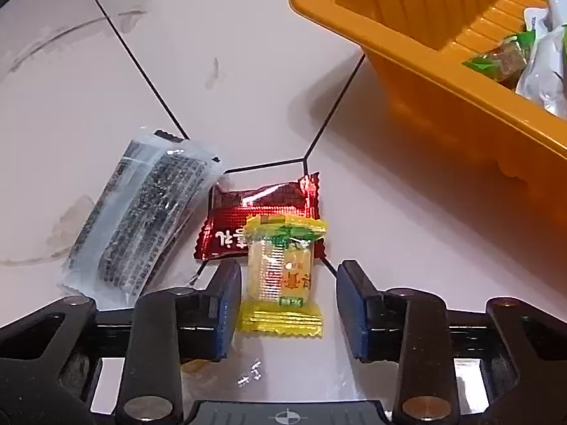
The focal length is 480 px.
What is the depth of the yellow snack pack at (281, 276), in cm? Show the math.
Actual size ≈ 4.5 cm
Endpoints: (279, 334), (285, 215)
Size in the image = sqrt((285 - 279)^2 + (334 - 215)^2) = 119 px
Depth = focal length * actual size / size in the image = 480 * 4.5 / 119 = 18.2 cm
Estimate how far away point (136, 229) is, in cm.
18.5
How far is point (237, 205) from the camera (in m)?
0.194
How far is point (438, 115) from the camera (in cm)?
19.3
